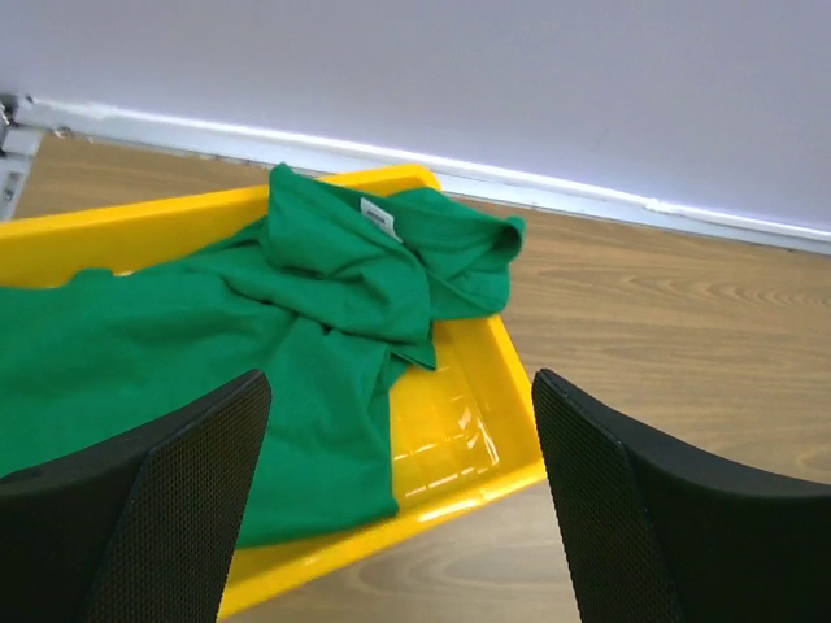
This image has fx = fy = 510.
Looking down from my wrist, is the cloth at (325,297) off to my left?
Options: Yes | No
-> Yes
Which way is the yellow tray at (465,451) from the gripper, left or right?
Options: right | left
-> right
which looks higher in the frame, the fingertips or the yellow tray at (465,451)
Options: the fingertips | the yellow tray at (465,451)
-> the fingertips
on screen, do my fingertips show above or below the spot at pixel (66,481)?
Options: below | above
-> above
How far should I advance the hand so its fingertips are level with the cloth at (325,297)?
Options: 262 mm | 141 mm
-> 141 mm
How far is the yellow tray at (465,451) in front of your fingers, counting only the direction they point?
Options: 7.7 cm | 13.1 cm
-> 7.7 cm
